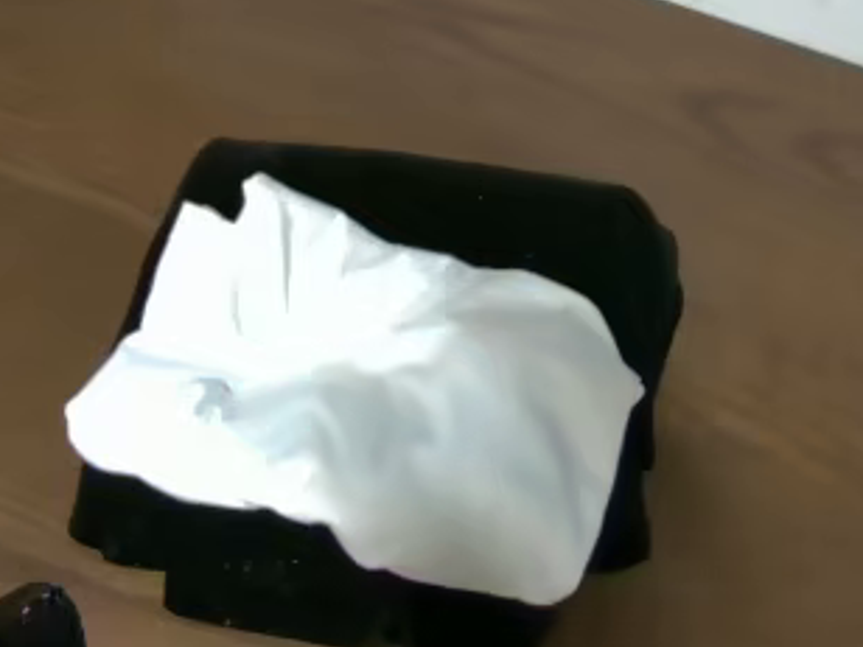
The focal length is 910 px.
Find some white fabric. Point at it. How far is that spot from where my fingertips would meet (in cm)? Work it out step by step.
Where the fingertips would meet: pixel (488, 626), depth ~ 9.5 cm
White fabric: pixel (357, 385), depth ~ 41.0 cm
Forward = object depth - fingertip depth = 41.0 - 9.5 = 31.5 cm
Right of the fingertips ~ -6.2 cm
Down from the fingertips ~ 0.3 cm
Distance = sqrt(forward**2 + right**2 + down**2) = sqrt(31.5**2 + (-6.2)**2 + 0.3**2) = 32.1 cm
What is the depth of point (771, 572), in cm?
46.8
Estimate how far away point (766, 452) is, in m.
0.504
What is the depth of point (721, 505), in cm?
48.3
